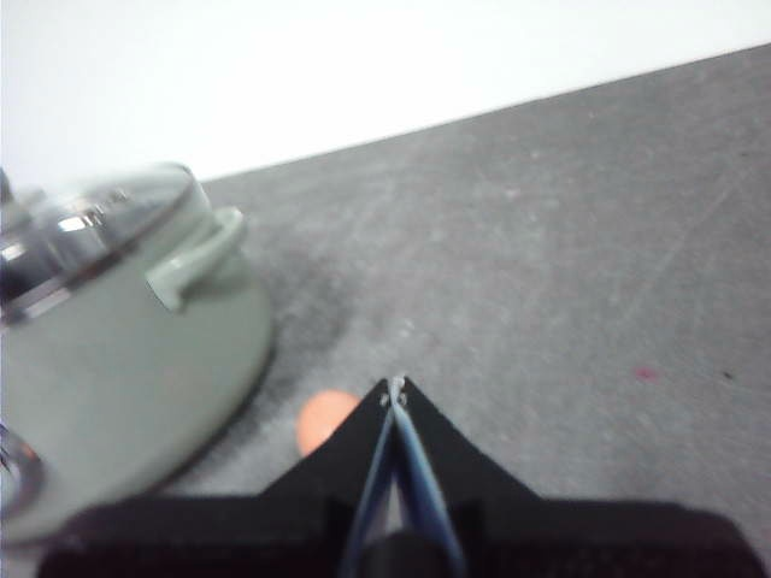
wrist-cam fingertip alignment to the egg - Left: 3.5 centimetres / down: 9.4 centimetres.
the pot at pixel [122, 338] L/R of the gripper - Left.
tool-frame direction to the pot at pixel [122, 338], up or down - Down.
